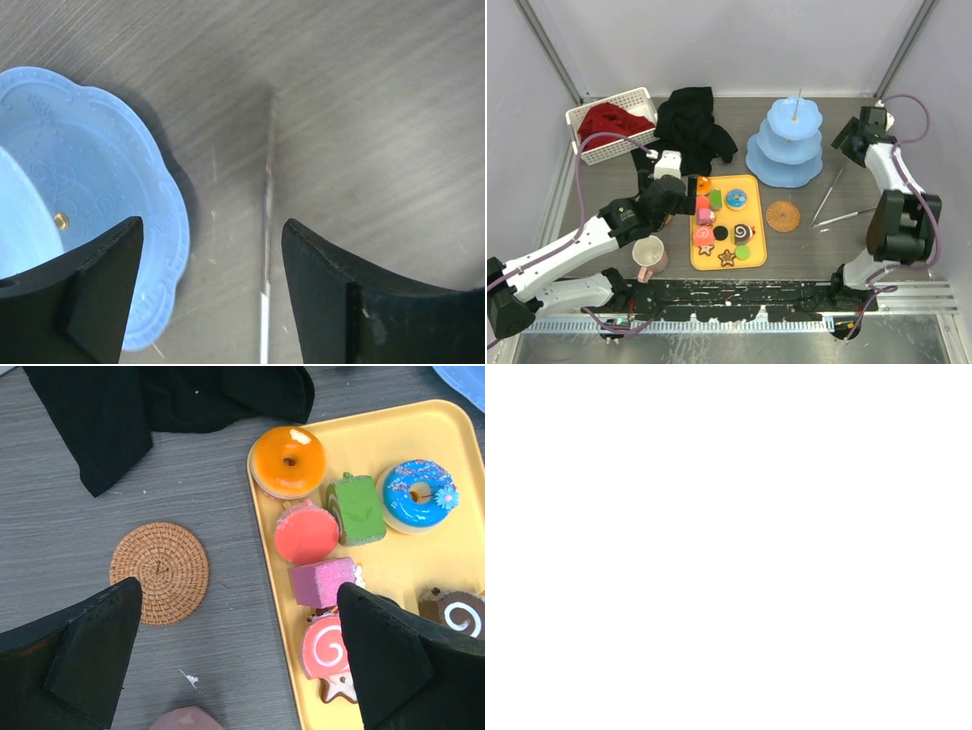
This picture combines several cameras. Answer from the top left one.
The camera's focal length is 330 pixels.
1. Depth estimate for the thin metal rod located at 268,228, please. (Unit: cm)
Estimated at 25.6 centimeters.
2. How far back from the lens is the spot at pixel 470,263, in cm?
23.6 centimeters.
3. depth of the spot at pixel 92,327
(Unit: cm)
8.8 centimeters from the camera.
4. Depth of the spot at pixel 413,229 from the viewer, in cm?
That's 23.8 centimeters.
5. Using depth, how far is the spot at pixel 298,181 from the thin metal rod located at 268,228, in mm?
Roughly 43 millimeters.
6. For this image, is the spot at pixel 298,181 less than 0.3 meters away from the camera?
Yes.
